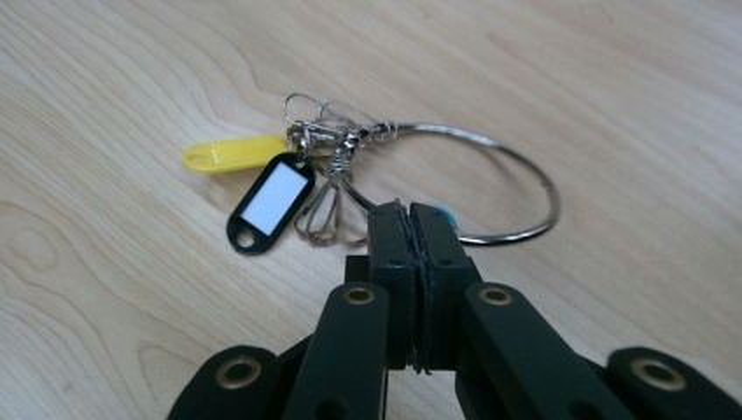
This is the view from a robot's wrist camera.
Question: Assuming grippers parked at each side edge of the image and the closer one picks things up, will the left gripper pick up the yellow tag at (244, 153)?
Answer: yes

Question: Would you be wrong to say the yellow tag at (244, 153) is in neither the centre nor the left of the picture?
Answer: yes

